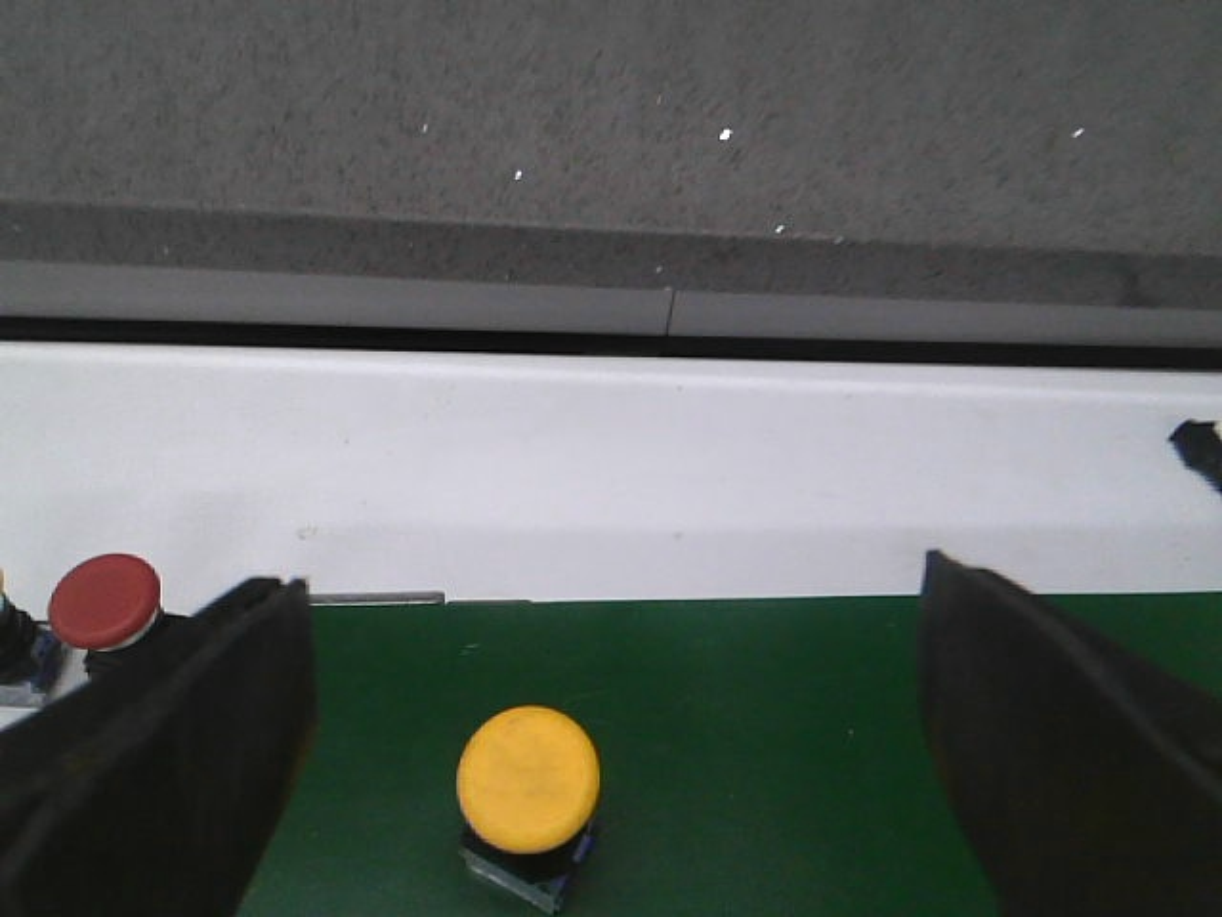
Question: Putting the red mushroom-shaped push button seen at <107, 600> into the spot the yellow button seen at <527, 768> currently occupies means moving it which way in the image, left or right?
A. left
B. right
Answer: B

Question: Camera's view: is leftward or rightward the way to push the yellow button seen at <527, 768> so it ends up touching the red mushroom-shaped push button seen at <107, 600>?
A. leftward
B. rightward
Answer: A

